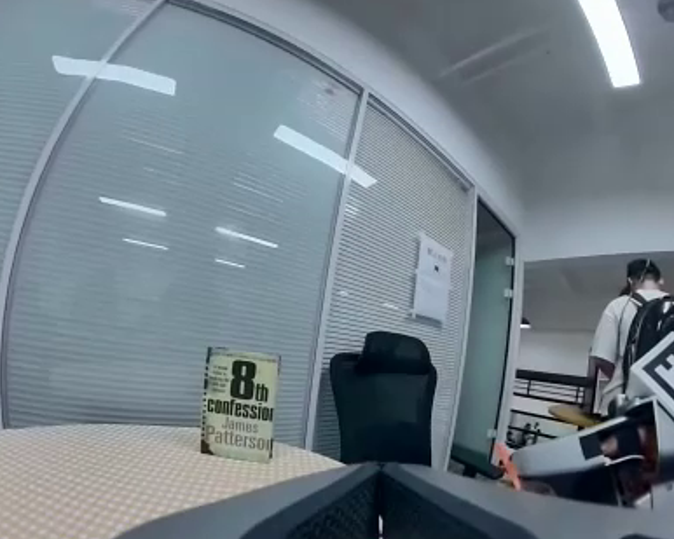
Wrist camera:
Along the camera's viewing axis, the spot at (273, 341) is 92 centimeters out.
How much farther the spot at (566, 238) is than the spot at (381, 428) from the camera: 109 centimeters.
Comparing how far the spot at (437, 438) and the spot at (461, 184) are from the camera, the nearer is the spot at (437, 438).
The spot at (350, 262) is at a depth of 116 centimeters.
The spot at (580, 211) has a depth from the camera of 194 centimeters.
